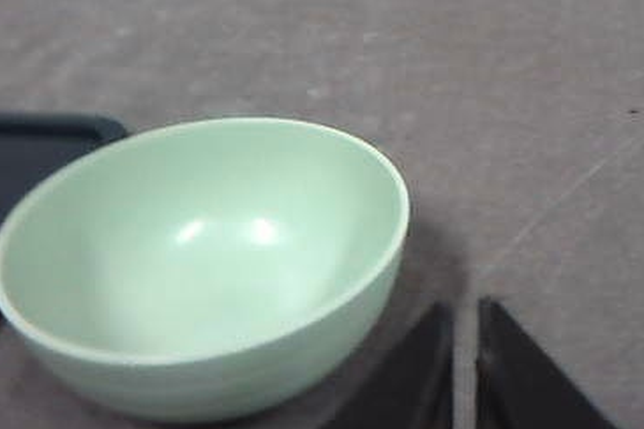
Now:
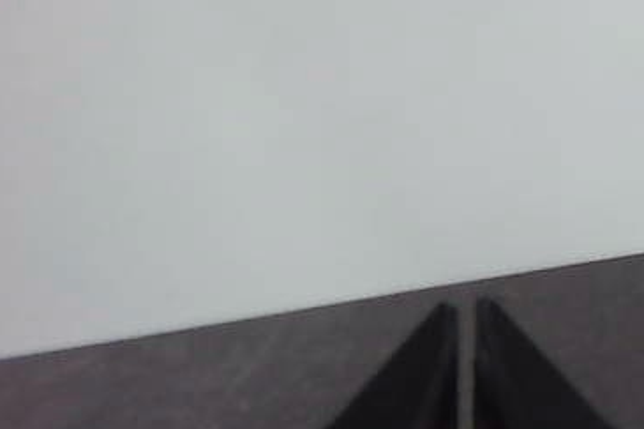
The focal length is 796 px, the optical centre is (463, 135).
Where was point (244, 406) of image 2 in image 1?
[163, 15]
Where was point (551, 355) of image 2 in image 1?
[499, 25]
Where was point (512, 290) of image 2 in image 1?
out of view
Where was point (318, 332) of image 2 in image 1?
out of view
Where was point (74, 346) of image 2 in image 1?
out of view
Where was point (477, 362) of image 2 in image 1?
on the gripper
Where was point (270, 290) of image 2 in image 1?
out of view
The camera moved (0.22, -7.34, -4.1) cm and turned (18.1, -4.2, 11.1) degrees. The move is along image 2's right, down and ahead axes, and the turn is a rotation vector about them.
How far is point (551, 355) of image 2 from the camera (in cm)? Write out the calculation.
In image 1: (499, 25)
Lens distortion: small
With the camera's turn undone = (499, 25) rotated by (-18.1, 4.2, -11.1) degrees = (561, 267)
Disparity in y = 267 - 355 = -88 px
Pixels from centre = 267 - 135 = 132 px
Depth = (focal length * move down - pixels from centre * move ahead) / disparity = (796 * (-7.34) - 132 * (-4.1)) / (-88) = (-5842.64 - (-541.2)) / (-88) = -5301.44 / (-88) = 60.2 cm
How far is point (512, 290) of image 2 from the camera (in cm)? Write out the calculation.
In image 1: out of view, so can't triangulate
Depth by eye ~ 73.5 cm
